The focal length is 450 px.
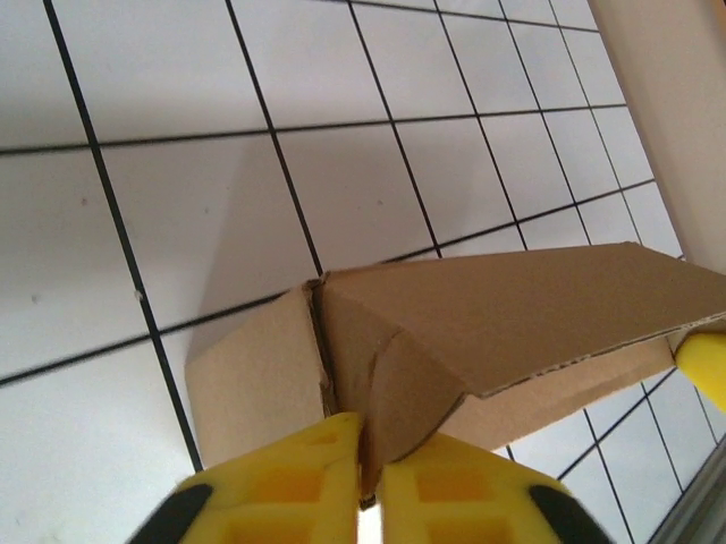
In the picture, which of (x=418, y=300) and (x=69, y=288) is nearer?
(x=418, y=300)

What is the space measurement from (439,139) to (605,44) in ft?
1.22

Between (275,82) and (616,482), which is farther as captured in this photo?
(616,482)

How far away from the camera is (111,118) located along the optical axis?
0.757 ft

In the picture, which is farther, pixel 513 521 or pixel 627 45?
pixel 627 45

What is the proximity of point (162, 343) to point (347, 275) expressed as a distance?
0.477 feet

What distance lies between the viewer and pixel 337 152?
11.93 inches

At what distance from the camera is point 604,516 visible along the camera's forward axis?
1.193ft

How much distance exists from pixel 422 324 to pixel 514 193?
0.34m

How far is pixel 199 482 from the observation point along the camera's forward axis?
6.5 cm

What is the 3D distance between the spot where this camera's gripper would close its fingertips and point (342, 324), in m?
0.03

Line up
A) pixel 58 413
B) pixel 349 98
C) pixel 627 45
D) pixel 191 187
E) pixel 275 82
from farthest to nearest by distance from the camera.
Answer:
pixel 627 45
pixel 349 98
pixel 275 82
pixel 191 187
pixel 58 413

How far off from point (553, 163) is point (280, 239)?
0.30 meters

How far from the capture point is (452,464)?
0.07 meters

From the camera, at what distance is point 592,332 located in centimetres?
9.6

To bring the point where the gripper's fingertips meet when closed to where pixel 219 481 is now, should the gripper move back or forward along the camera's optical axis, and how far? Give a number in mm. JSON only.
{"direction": "back", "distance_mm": 29}

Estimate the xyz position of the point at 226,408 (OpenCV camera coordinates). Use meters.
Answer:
(-0.054, 0.054, 0.180)

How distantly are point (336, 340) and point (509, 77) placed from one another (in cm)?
41.3

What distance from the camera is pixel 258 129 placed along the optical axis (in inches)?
10.81

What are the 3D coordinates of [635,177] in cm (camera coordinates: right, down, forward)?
(32.5, -11.5, 52.6)

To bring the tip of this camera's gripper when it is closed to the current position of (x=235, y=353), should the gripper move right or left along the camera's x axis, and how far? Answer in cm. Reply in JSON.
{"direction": "left", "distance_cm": 4.8}

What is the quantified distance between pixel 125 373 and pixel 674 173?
2.110ft

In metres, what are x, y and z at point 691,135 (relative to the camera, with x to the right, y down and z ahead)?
(0.405, -0.171, 0.544)

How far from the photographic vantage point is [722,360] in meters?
0.16

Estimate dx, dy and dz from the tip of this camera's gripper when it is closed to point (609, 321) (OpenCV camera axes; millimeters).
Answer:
(57, -23, 11)

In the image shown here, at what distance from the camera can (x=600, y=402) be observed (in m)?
0.39

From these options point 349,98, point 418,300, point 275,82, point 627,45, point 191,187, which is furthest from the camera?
point 627,45
